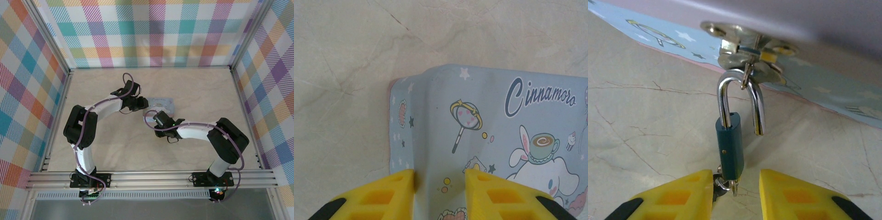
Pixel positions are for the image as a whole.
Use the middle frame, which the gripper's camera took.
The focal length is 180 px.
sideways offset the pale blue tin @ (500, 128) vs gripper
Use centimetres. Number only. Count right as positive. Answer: 3
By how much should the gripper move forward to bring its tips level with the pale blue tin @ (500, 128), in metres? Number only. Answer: 0.02
